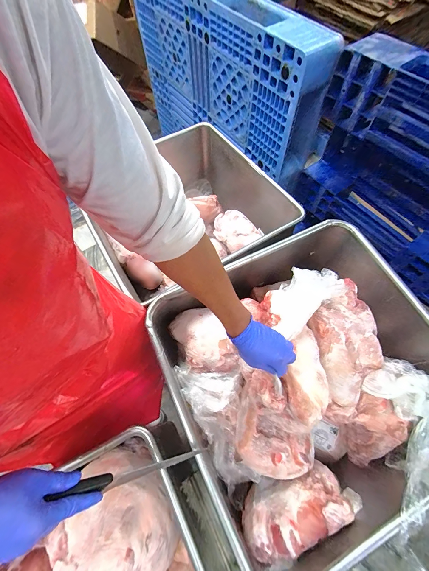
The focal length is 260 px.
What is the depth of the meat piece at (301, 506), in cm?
60.8
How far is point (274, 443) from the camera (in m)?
0.56
